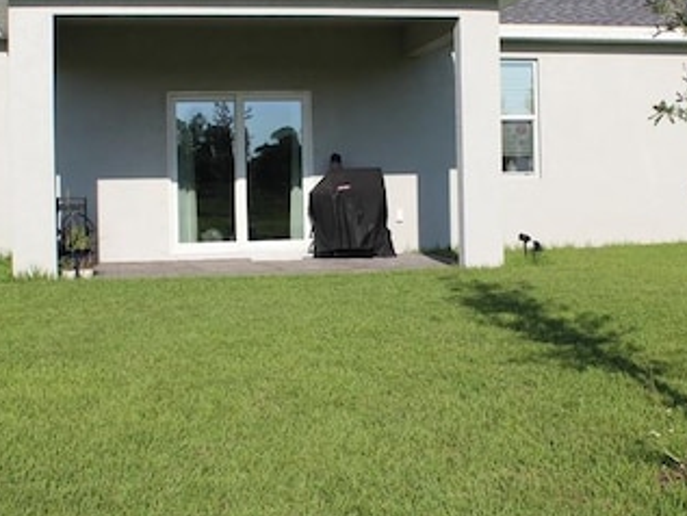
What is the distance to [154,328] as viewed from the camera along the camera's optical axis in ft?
25.7

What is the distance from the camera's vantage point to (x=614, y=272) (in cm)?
1087

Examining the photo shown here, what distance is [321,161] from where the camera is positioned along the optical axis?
13694 millimetres

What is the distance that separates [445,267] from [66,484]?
7696 millimetres

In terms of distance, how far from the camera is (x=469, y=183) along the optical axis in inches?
443

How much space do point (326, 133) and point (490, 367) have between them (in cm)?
787

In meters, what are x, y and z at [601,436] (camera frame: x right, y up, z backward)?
(1.24, -0.86, -4.79)

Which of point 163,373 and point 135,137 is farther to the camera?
point 135,137

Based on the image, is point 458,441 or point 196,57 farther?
point 196,57

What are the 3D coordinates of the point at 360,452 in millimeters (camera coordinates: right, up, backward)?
(81, -891, -4627)

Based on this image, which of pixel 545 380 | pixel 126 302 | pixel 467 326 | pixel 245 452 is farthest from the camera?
pixel 126 302

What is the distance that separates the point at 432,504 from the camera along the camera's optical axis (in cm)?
398

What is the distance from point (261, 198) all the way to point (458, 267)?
340cm

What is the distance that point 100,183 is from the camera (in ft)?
43.4

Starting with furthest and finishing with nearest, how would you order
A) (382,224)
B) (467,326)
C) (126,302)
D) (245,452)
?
(382,224) > (126,302) > (467,326) > (245,452)

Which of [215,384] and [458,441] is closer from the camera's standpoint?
[458,441]

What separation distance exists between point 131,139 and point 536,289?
246 inches

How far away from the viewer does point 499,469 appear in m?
4.36

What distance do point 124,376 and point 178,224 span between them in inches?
290

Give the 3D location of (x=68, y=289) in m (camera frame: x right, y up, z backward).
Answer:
(-2.74, -0.30, -9.95)

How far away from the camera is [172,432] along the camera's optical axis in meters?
5.00

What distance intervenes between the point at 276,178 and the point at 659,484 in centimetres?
1001

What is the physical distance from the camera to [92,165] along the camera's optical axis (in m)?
13.2
